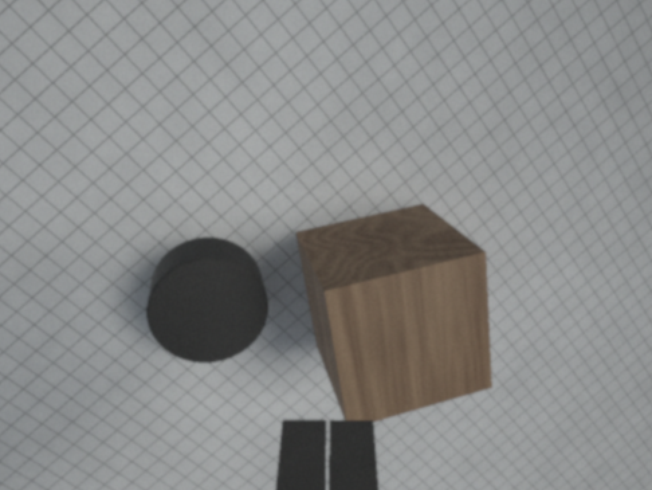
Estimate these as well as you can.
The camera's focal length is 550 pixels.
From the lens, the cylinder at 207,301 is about 21.4 centimeters away.
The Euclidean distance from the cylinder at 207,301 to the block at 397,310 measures 7.4 centimeters.
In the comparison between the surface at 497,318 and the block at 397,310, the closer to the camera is the block at 397,310.
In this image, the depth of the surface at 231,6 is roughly 19.9 centimeters.
